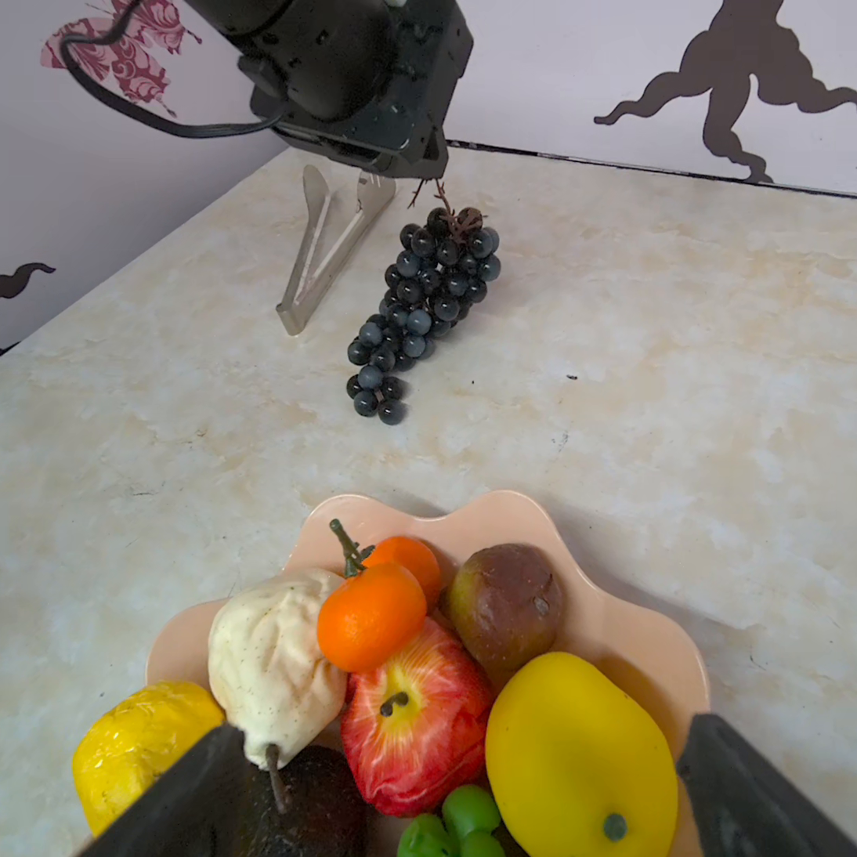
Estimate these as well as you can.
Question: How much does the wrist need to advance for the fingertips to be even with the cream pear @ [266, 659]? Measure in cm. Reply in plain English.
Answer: For the fingertips to be even with the cream pear @ [266, 659], the arm must advance 8.4 cm.

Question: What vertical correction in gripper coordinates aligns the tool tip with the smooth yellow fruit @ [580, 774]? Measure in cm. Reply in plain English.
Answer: The up/down offset of the smooth yellow fruit @ [580, 774] from the tool axis, in gripper coordinates, is 6.9 cm down.

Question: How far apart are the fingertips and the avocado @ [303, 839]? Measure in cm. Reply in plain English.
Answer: From the end effector fingertips to the avocado @ [303, 839] it is 12.5 cm.

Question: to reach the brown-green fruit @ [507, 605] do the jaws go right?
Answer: yes

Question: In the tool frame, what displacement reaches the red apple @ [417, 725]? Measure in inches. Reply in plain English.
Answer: The fingertips will meet the red apple @ [417, 725] after a gripper-frame move of 0.6 in to the left, 3.7 in down and 2.9 in forward.

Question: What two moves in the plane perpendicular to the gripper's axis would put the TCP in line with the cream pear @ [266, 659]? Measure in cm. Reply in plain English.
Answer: The alignment correction needed for the cream pear @ [266, 659] in the gripper's frame is 7.2 cm to the left and 7.1 cm down.

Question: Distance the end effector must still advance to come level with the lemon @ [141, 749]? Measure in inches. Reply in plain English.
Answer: The forward offset of the lemon @ [141, 749] from the gripper's fingertips along the gripper's axis is 2.4 in.

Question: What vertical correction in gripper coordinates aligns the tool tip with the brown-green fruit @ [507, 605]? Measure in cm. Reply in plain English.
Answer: For the arm to point straight at the brown-green fruit @ [507, 605], its up/down shift in the gripper's frame is 6.5 cm down.

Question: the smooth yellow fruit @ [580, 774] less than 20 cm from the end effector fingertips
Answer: yes

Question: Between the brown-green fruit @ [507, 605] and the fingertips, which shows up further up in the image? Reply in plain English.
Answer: In the image, the brown-green fruit @ [507, 605] appears further up.

